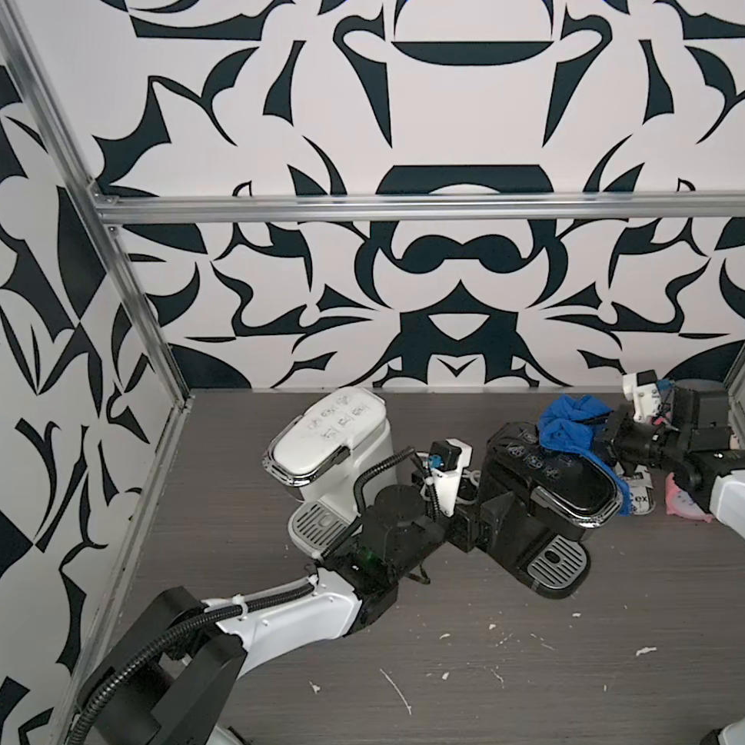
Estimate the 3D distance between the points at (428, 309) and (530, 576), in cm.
52.9
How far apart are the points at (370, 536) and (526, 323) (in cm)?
65.5
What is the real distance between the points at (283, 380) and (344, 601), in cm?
74.4
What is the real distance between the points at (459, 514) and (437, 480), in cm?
5.2
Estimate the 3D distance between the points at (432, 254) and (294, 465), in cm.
45.7
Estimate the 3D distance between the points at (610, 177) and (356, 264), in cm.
44.6
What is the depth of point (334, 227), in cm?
97.5
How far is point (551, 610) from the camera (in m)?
0.926
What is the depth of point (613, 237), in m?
1.007
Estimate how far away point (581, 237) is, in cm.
100.3
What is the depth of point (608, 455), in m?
0.795
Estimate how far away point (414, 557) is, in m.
0.699
